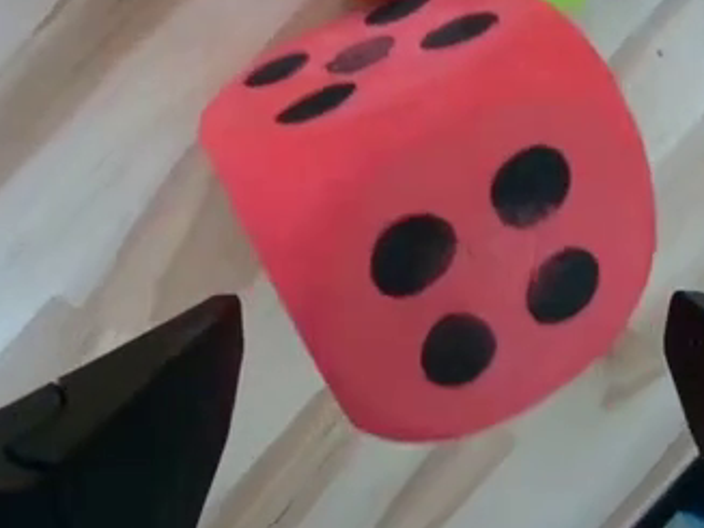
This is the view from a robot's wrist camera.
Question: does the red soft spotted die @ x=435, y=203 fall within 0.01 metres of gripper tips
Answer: No

